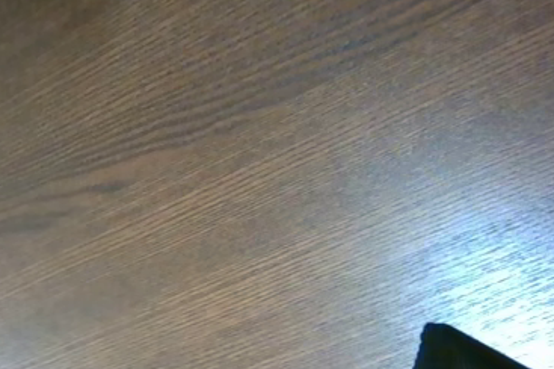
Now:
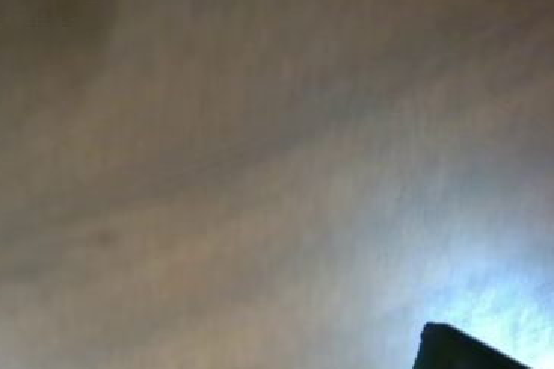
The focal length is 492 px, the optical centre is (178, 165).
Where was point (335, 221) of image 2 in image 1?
[351, 165]
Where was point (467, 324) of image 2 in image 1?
[486, 270]
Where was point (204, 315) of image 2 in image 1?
[215, 263]
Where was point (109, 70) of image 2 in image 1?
[113, 9]
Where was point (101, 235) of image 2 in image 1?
[108, 183]
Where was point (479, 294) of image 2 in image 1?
[500, 239]
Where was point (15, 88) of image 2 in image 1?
[15, 30]
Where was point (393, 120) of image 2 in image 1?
[414, 56]
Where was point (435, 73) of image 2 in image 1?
[460, 5]
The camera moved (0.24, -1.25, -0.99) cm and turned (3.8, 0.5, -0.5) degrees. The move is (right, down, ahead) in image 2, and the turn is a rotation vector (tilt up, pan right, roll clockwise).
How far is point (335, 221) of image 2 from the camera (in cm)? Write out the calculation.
Match in image 1: (351, 165)
Lens distortion: small
Corrected for the turn = (351, 165) rotated by (-3.8, -0.5, 0.5) degrees = (346, 199)
Disparity in y = 199 - 221 = -22 px
Pixels from centre = 199 - 165 = 34 px
Depth = (focal length * move down - pixels from centre * move ahead) / disparity = (492 * (-1.25) - 34 * (-0.99)) / (-22) = (-615 - (-33.66)) / (-22) = -581.34 / (-22) = 26.4 cm
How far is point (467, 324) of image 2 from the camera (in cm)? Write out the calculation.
Match in image 1: (486, 270)
Lens distortion: small
Corrected for the turn = (486, 270) rotated by (-3.8, -0.5, 0.5) degrees = (484, 307)
Disparity in x = 484 - 467 = 17 px
Pixels from centre = 484 - 178 = 306 px
Depth = (focal length * move right - pixels from centre * move ahead) / disparity = (492 * 0.24 - 306 * (-0.99)) / 17 = (118.08 - (-302.94)) / 17 = 421.02 / 17 = 24.8 cm
